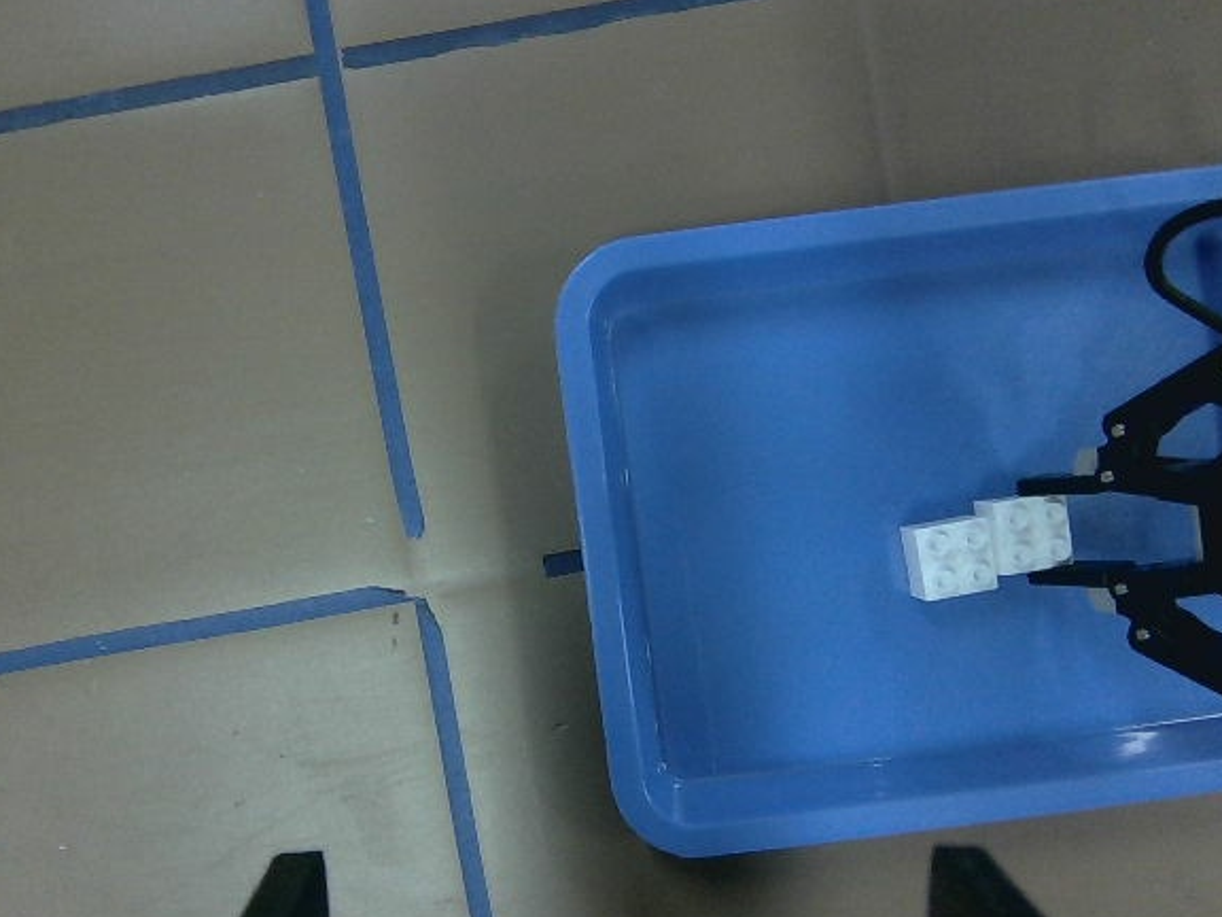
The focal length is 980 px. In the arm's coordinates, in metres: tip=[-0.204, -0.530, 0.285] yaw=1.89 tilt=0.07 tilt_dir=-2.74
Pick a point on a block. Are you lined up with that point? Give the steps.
Block: pixel (949, 557)
Going straight down, the gripper lands at: (591, 621)
Error right in the image ≈ 0.157 m
Error up in the image ≈ 0.025 m
Image right, in the arm's axes = (cos(yaw), sin(yaw)) = (cos(1.89), sin(1.89)) = (-0.314, 0.949)
Image up, in the arm's axes = (-sin(yaw), cos(yaw)) = (-0.949, -0.314)
Move = error right × image right + error up × image up = 0.157 × (-0.314, 0.949) + 0.025 × (-0.949, -0.314) = (-0.073, 0.141) m
Target = tip + move = (-0.204, -0.530) + (-0.073, 0.141) = (-0.277, -0.389) m
Length of the move = √((-0.073)² + 0.141²) = 0.159 m
Lined up (within 0.02 m)? 0.159 ≥ 0.02, so no
